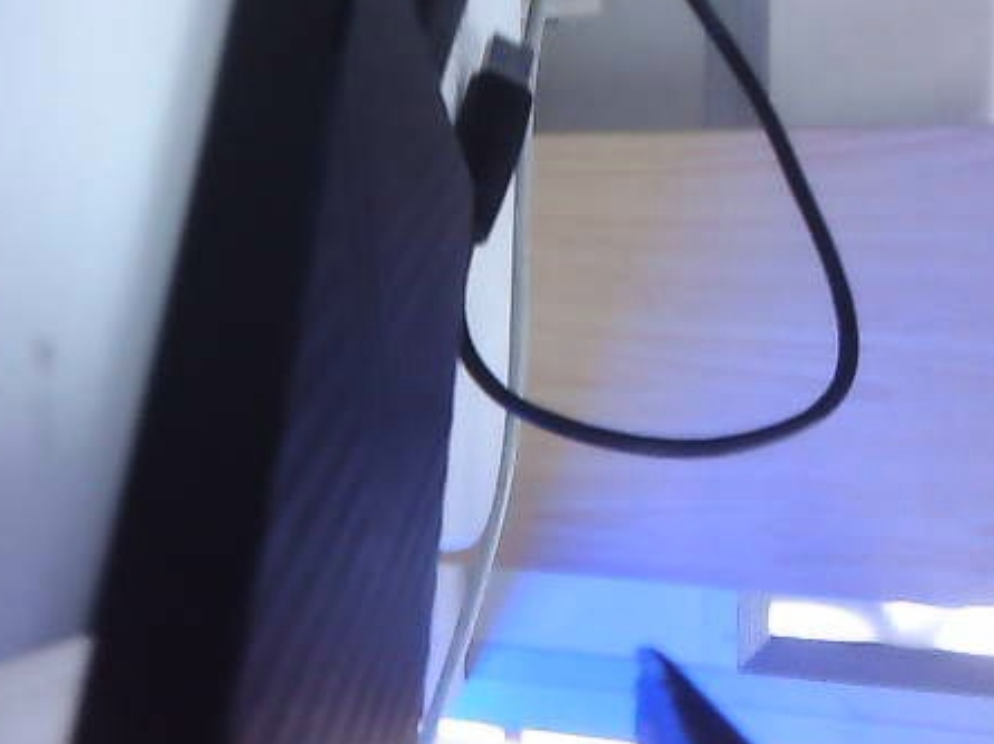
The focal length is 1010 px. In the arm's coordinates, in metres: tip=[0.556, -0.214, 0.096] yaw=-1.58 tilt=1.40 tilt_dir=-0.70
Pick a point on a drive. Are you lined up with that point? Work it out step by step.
Drive: pixel (298, 380)
Spot straight below the gripper: (281, 677)
Offset right in the image ≈ -0.007 m
Offset up in the image ≈ 0.027 m
Image right, in the arm's axes = (cos(yaw), sin(yaw)) = (cos(-1.58), sin(-1.58)) = (-0.009, -1.000)
Image up, in the arm's axes = (-sin(yaw), cos(yaw)) = (1.000, -0.009)
Move = offset right · image right + offset up · image up = -0.007 · (-0.009, -1.000) + 0.027 · (1.000, -0.009) = (0.027, 0.007) m
Goal = tip + move = (0.556, -0.214) + (0.027, 0.007) = (0.583, -0.207) m
Length of the move = √(0.027² + 0.007²) = 0.028 m
Lined up (within 0.02 m)? 0.028 ≥ 0.02, so no
